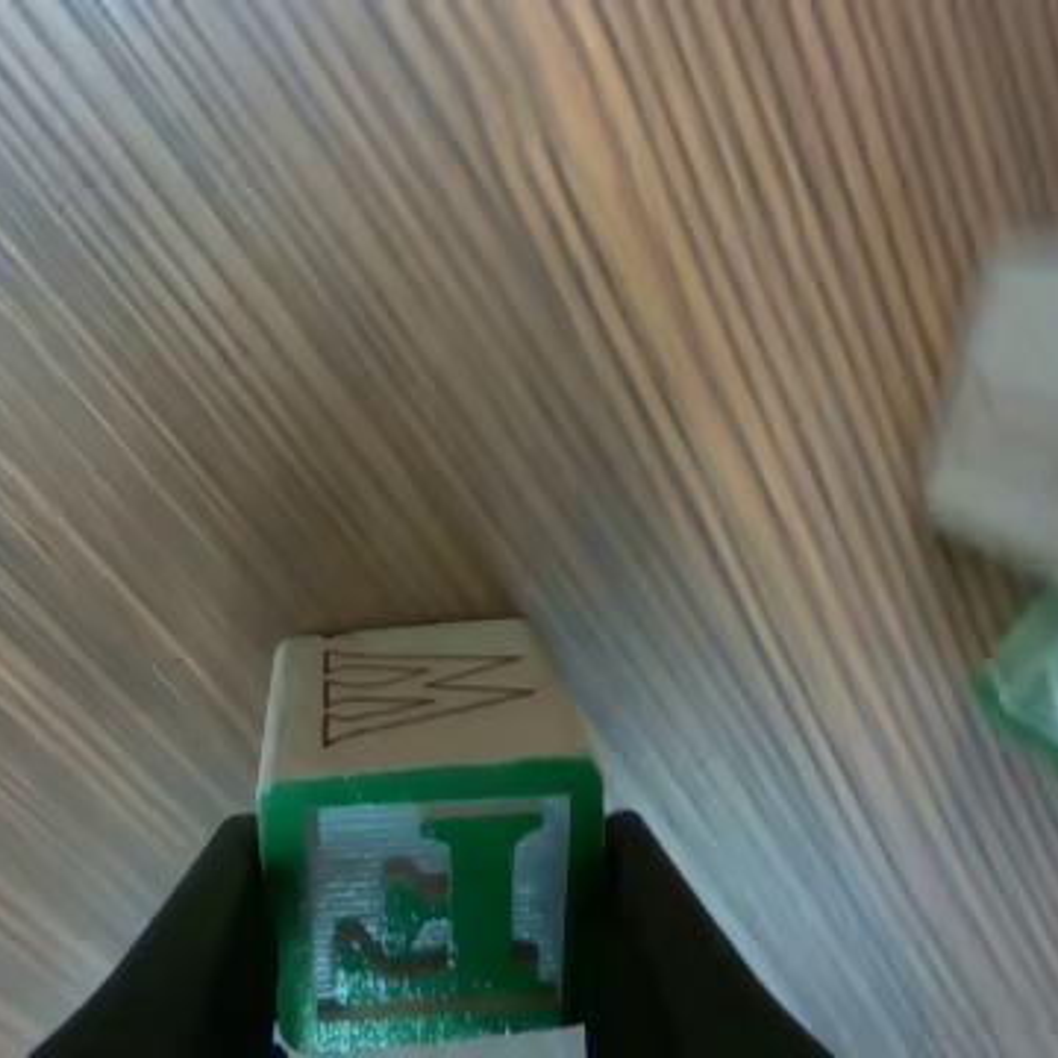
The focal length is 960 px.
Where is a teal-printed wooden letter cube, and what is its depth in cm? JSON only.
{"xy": [430, 792], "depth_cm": 7.8}
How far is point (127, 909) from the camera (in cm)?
11.5
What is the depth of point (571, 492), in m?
0.10
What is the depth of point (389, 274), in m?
0.09
